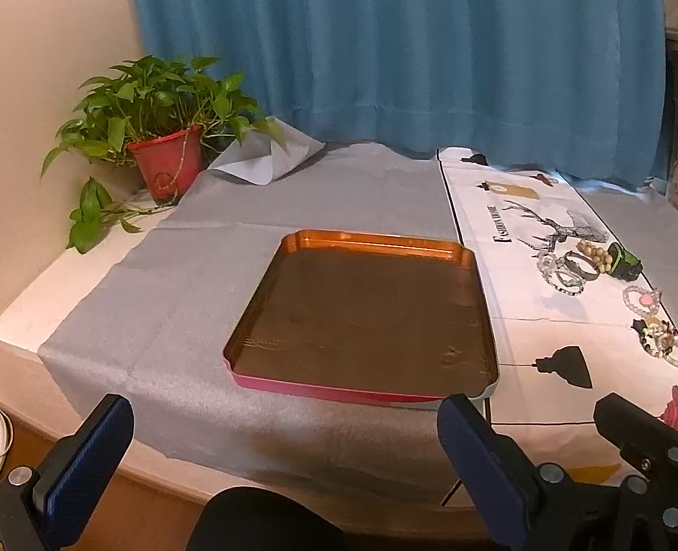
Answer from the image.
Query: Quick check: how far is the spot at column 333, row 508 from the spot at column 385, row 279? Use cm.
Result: about 39.1 centimetres
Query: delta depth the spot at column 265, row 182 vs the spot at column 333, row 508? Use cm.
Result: about 17.9 centimetres
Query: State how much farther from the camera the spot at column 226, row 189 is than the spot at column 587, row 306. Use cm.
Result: about 31.0 centimetres
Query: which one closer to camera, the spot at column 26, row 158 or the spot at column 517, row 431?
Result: the spot at column 517, row 431
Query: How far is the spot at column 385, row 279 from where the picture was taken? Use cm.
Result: about 42.9 centimetres
